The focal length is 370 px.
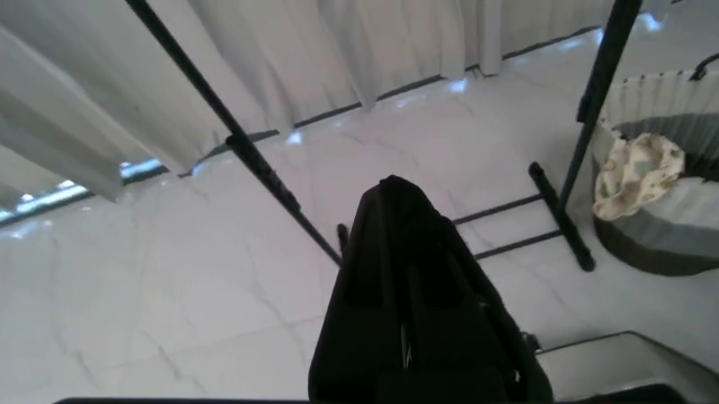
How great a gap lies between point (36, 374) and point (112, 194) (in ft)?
2.626

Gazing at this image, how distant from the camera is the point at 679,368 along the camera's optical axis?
0.713 meters

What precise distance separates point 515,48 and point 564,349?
1269 millimetres

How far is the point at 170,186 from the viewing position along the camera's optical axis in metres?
1.728

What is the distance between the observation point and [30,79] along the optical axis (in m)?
1.301

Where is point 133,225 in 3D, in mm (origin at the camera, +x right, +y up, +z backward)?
(-1036, -93, -1671)

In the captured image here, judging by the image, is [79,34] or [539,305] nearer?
[539,305]

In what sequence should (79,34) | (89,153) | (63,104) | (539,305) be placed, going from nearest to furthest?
(539,305) → (79,34) → (63,104) → (89,153)

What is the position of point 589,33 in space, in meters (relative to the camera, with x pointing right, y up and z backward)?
(0.971, 0.724, -1.522)

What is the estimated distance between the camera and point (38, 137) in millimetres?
1471

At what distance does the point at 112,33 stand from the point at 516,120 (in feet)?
4.853

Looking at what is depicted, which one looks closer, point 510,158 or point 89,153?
point 510,158

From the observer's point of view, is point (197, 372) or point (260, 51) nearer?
point (197, 372)

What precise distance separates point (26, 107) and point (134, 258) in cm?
72.0

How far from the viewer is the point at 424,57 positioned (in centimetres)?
155.9

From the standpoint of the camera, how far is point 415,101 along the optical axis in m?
1.610

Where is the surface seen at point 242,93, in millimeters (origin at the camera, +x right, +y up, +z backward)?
(-485, 465, -1522)

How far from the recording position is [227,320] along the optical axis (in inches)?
51.35

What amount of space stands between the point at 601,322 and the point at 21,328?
2183mm

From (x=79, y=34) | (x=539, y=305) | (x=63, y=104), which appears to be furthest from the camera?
(x=63, y=104)

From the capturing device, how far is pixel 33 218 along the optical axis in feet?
6.172

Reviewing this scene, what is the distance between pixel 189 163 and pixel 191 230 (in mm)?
354

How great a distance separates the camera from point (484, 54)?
4.822ft
